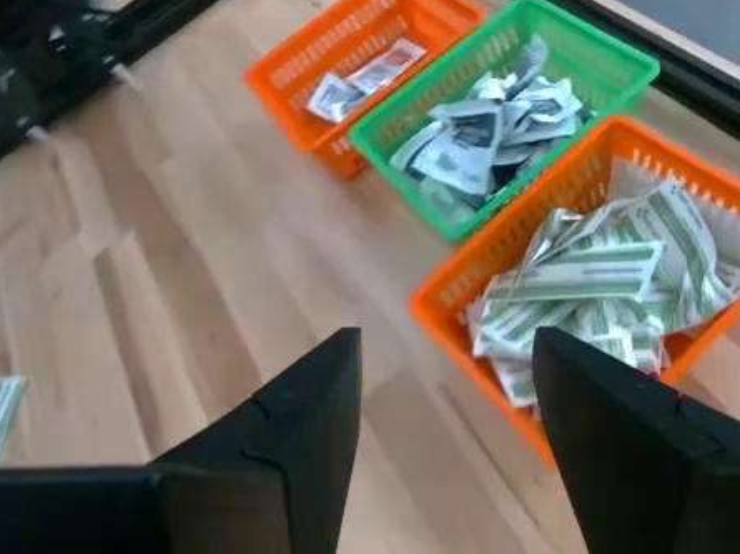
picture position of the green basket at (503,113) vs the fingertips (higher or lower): higher
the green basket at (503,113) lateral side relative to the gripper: right
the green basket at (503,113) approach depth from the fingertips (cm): 21.0
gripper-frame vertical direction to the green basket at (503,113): up
